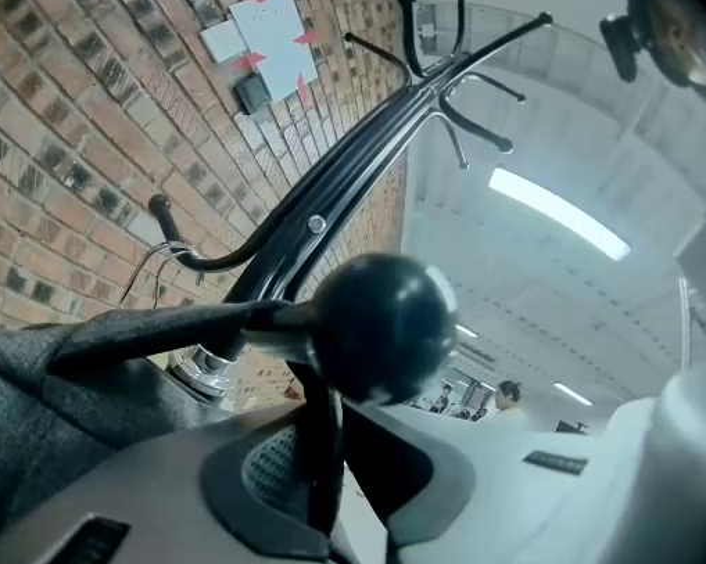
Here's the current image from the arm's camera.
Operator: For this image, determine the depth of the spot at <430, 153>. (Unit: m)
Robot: 1.72
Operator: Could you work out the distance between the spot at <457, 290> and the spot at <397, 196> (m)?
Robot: 2.33
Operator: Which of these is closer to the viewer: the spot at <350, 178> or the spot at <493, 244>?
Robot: spot at <350, 178>
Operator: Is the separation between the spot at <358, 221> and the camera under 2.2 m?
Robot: Yes
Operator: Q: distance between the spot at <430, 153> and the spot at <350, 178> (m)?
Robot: 2.03
